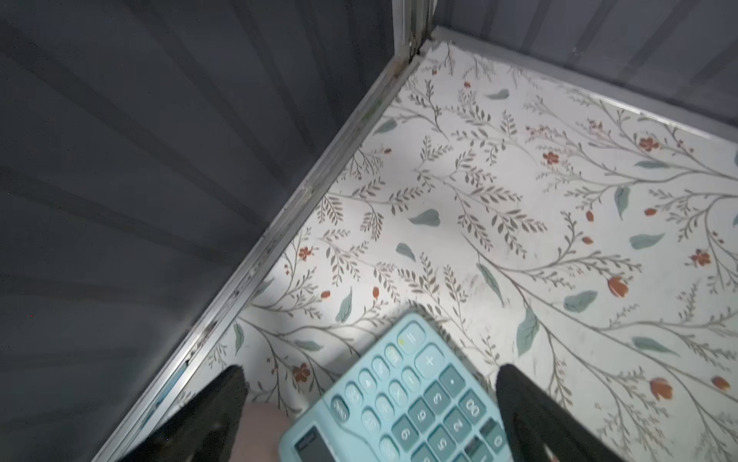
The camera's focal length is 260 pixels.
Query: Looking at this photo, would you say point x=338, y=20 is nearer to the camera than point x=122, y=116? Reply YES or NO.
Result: NO
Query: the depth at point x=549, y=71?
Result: About 30.7cm
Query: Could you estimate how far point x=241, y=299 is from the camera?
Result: About 27.7cm
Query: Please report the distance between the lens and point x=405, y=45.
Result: About 37.8cm
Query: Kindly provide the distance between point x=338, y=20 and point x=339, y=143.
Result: About 12.5cm
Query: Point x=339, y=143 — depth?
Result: About 35.4cm
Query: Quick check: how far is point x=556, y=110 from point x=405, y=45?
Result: About 22.1cm
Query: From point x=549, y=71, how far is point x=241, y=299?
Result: About 42.9cm
